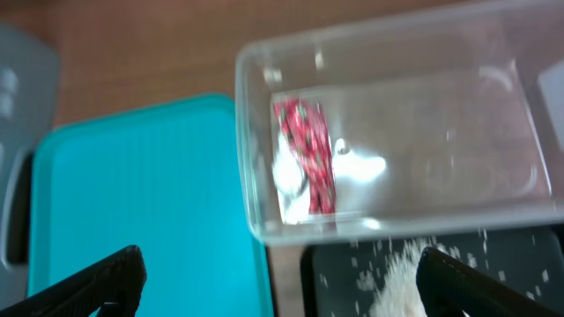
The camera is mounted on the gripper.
Find the left/right offset of the red wrapper seen at 300,115 relative to the tips of the gripper.
Answer: 2.2 cm right.
What's the forward offset of the red wrapper seen at 300,115 from the fingertips along the tool axis?
Answer: 23.1 cm.
